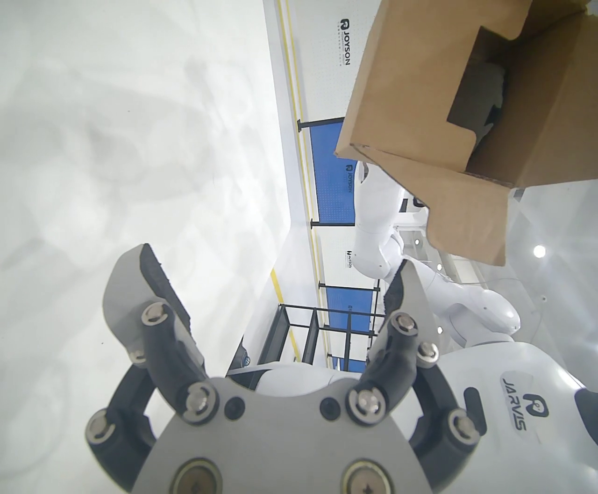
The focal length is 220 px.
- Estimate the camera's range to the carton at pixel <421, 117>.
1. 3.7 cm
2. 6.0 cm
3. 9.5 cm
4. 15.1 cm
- 3
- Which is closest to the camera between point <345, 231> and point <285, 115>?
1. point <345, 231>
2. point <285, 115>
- 2
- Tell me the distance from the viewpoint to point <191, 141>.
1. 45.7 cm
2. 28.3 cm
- 2
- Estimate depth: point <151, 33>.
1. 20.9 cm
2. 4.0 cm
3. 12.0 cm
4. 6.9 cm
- 1
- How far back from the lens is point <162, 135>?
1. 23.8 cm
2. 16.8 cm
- 1
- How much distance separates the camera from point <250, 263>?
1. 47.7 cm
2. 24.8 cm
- 1
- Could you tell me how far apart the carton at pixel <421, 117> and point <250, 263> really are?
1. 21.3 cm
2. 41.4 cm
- 2
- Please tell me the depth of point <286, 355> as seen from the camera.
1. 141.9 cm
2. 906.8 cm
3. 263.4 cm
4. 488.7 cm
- 3
